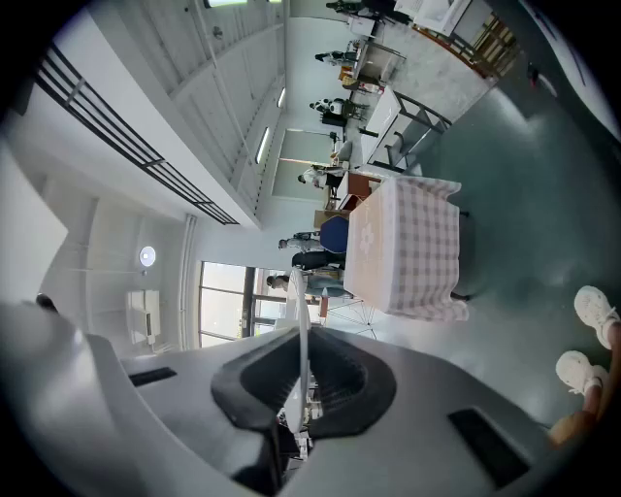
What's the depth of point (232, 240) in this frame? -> 13.8ft from the camera.
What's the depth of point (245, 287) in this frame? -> 14.2ft.
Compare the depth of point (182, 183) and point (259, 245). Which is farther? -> The more distant is point (259, 245).
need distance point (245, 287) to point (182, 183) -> The distance is about 10.9ft.
